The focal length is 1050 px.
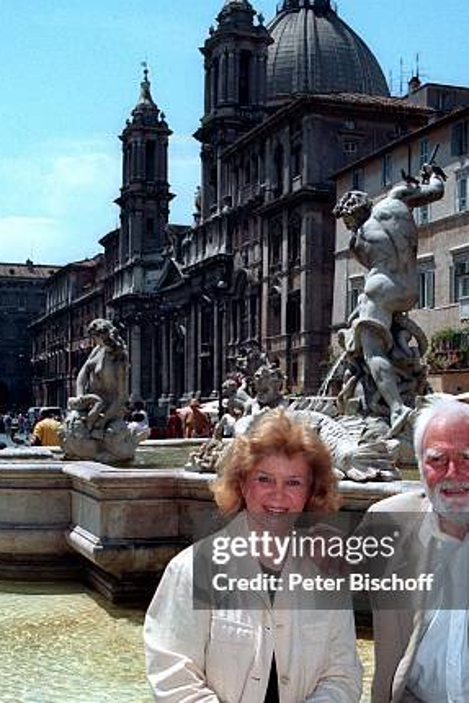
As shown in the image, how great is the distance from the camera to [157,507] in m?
6.66

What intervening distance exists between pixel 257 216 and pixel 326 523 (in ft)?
186

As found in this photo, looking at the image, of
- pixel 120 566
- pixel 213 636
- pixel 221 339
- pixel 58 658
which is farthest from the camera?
pixel 221 339

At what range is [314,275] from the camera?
5140cm

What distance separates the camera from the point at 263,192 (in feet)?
191

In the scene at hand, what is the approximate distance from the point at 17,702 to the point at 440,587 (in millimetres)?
2647

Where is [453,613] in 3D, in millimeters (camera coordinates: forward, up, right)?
(2903, -737, 615)

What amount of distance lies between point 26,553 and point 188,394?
6171cm

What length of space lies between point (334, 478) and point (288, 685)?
0.63m

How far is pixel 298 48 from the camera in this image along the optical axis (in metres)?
71.8

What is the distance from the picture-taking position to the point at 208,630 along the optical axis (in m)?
2.84

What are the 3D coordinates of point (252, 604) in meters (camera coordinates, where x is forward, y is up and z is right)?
(2.84, -0.69, 0.05)

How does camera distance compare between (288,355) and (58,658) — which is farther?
(288,355)

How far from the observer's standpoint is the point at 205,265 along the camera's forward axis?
215 ft

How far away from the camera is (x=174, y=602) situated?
2.88 meters

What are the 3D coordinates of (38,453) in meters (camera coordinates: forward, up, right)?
(10.48, -1.02, -1.95)

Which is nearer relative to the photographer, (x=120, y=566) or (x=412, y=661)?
(x=412, y=661)

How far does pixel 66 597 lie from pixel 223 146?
6115 centimetres

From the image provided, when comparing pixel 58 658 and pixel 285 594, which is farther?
pixel 58 658

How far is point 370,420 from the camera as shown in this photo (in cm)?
905

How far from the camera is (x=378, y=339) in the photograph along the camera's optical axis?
9.61 m

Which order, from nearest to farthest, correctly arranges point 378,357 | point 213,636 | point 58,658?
point 213,636 → point 58,658 → point 378,357

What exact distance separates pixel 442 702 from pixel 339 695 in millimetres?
317
